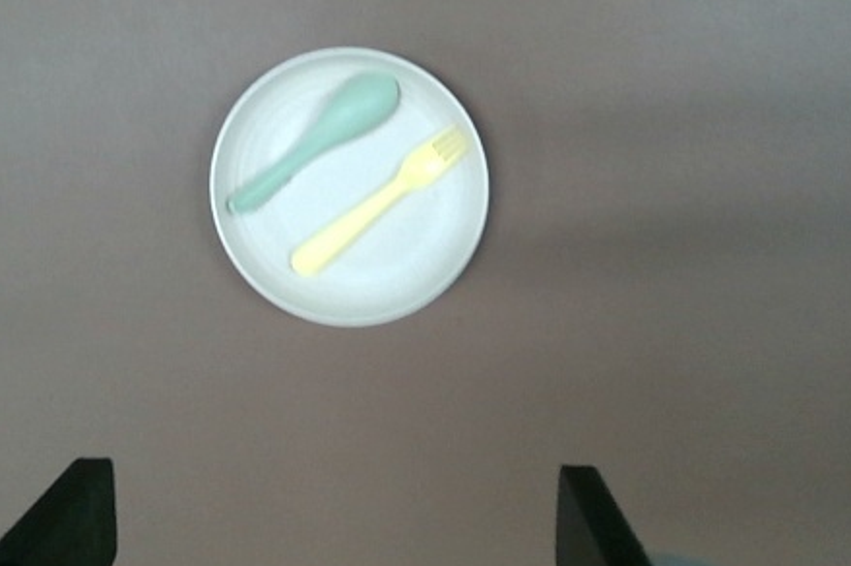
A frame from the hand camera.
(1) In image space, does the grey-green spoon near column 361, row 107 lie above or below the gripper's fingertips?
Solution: In the photo, the grey-green spoon near column 361, row 107 is above the gripper's fingertips.
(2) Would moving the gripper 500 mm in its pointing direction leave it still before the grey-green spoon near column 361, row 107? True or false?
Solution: false
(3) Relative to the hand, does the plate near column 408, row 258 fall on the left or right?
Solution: Hmm, right.
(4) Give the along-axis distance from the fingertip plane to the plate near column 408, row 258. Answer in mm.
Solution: Approx. 400 mm.
